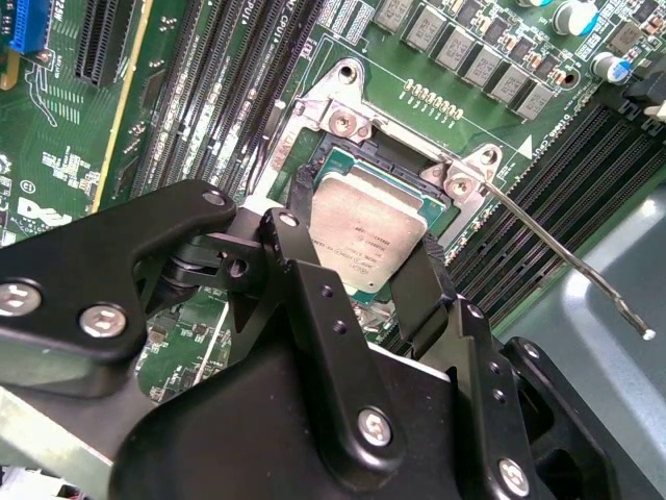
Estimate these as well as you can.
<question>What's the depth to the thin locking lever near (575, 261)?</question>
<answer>approx. 0.105 meters</answer>
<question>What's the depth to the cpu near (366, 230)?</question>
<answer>approx. 0.144 meters</answer>
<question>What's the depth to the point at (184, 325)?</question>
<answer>approx. 0.186 meters</answer>
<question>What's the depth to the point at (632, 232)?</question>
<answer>approx. 0.156 meters</answer>
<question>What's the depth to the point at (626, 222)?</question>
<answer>approx. 0.157 meters</answer>
